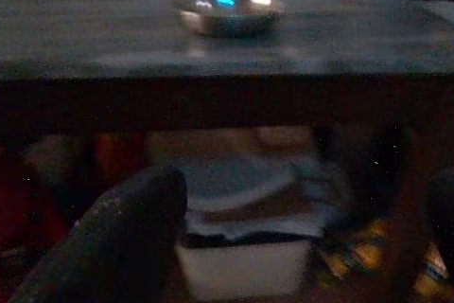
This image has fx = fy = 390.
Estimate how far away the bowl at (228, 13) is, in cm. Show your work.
Real size ~ 11.3 cm
Edge pixels: (180, 13), (281, 13)
Apparent size = 281 - 180 = 101 px
Depth = focal length * real size / apparent size = 390 * 11.3 / 101 = 43.6 cm
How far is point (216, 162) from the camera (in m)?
0.89
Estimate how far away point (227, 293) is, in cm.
91.3
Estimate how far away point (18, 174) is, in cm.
74.7
